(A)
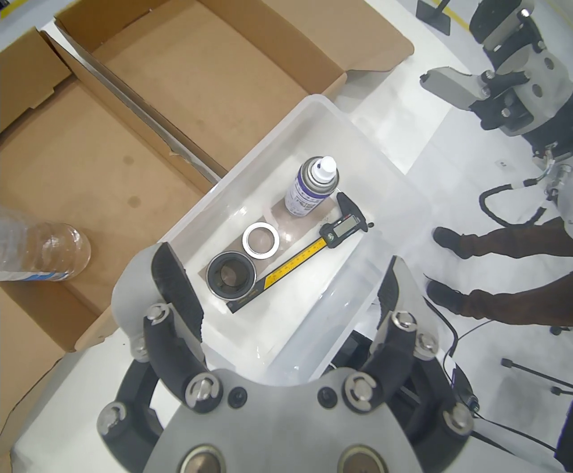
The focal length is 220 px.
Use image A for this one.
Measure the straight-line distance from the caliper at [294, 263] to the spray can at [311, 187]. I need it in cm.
about 11.5 centimeters
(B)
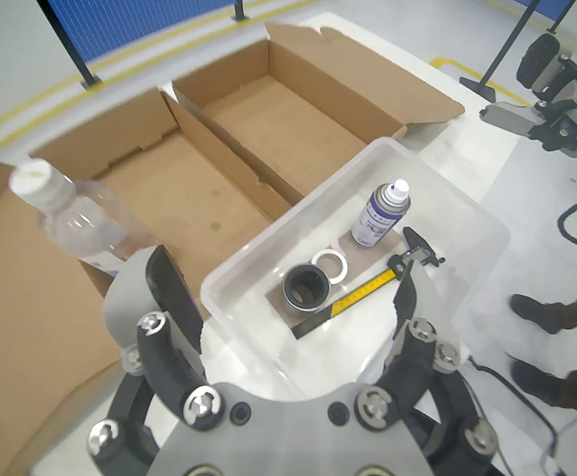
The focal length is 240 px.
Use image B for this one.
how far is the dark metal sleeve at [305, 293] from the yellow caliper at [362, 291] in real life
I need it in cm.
about 8.5 centimeters
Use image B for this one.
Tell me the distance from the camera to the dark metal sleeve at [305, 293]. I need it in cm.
about 26.8 centimeters
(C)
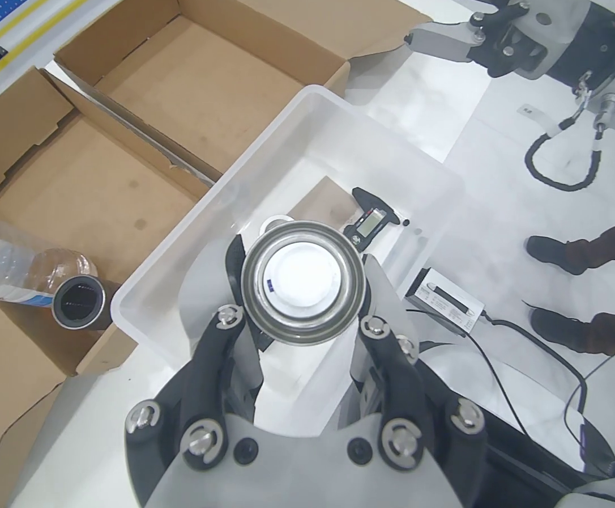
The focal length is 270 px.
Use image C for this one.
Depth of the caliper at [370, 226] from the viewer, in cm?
about 33.3 centimeters
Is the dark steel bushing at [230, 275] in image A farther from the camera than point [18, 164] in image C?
no
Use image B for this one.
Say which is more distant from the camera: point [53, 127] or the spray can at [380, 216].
point [53, 127]
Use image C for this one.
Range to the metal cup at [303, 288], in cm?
about 10.0 centimeters
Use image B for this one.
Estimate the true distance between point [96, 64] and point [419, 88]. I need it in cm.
about 235.2 centimeters
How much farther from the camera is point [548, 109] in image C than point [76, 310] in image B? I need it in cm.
113.9 centimeters
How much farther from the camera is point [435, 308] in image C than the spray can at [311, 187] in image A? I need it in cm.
73.3 centimeters
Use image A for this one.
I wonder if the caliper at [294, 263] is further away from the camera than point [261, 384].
yes
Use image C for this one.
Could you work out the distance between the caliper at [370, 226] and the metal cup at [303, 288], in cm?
about 25.0 centimeters
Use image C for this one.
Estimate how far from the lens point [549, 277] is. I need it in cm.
about 108.9 centimeters
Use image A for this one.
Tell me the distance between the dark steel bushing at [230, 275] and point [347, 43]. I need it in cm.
about 38.4 centimeters
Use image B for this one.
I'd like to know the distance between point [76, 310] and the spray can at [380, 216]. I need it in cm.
about 34.1 centimeters
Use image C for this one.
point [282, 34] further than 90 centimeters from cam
no
